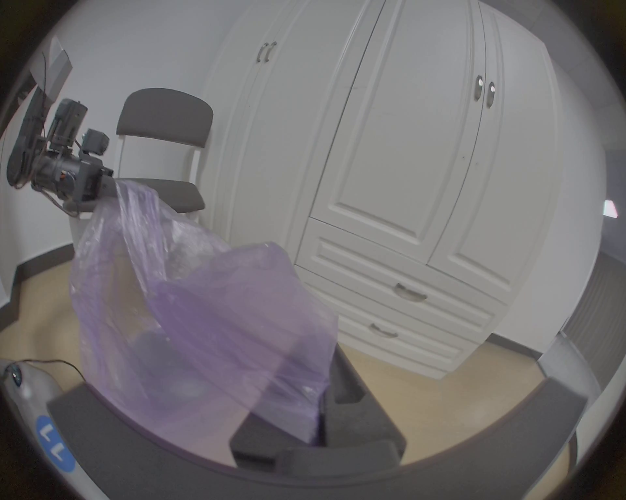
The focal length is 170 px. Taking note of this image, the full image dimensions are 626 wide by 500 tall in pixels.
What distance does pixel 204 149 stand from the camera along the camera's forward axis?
25.12 inches

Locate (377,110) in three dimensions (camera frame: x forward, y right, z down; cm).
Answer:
(38.7, 18.9, -41.0)

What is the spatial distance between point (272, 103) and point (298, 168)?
281 mm

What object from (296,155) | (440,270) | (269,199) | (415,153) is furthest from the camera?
(269,199)

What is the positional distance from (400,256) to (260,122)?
0.675m

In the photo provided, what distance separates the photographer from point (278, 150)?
1.722 ft

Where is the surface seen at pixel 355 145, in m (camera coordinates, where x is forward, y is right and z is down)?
(0.440, 0.127, -0.308)

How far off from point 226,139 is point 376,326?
95.2 cm

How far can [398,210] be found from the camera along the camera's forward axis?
17.70 inches

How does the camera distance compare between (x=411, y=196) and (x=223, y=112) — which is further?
(x=223, y=112)

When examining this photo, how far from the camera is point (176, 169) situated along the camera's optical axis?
76.3 cm

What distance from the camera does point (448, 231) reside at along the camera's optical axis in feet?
1.342

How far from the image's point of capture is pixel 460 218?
38.6 cm

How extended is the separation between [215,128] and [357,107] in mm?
615

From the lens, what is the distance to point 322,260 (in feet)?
1.881

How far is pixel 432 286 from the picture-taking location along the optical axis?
46.0 cm

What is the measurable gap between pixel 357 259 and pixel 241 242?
472 millimetres

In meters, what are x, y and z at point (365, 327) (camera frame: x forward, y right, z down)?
(0.582, 0.196, 0.288)

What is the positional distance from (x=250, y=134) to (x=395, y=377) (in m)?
1.111

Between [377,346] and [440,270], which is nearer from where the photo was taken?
[440,270]

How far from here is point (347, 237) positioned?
20.53 inches

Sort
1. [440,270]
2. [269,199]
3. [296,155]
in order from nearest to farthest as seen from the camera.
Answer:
[440,270] < [296,155] < [269,199]

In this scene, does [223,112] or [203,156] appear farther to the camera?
[203,156]
